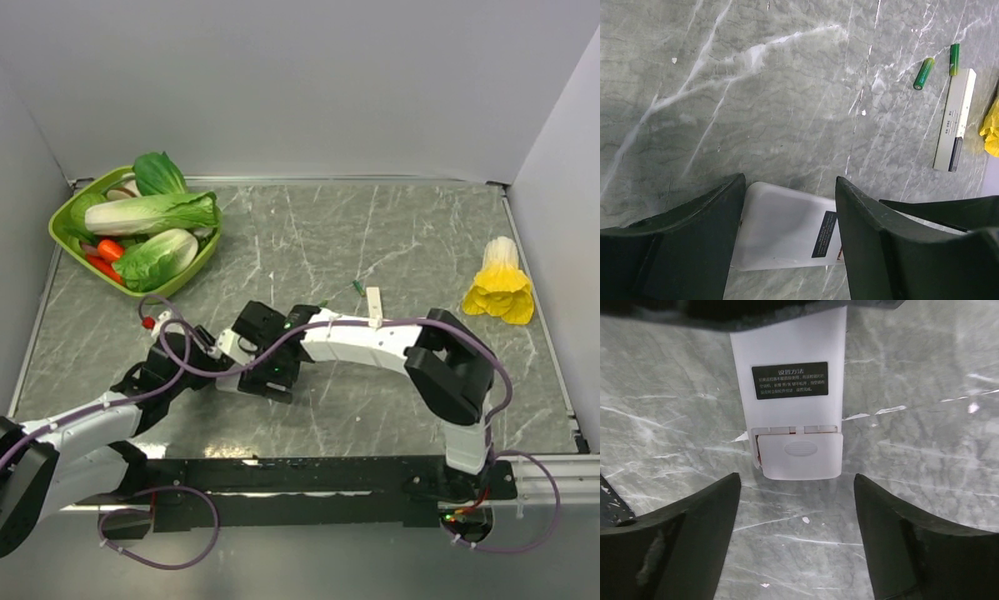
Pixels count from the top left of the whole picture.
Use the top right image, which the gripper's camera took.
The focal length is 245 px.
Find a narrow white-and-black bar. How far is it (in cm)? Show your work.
Position in the image: (955, 119)
Edges: (946, 170), (963, 69)
Apparent span = sqrt((963 - 946)^2 + (170 - 69)^2) = 102 px
Physical span ≈ 14.9 cm
Depth = focal length * physical span / apparent span = 245 * 14.9 / 102 = 35.8 cm
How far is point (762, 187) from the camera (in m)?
0.150
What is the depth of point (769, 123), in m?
0.161
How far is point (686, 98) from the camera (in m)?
0.125
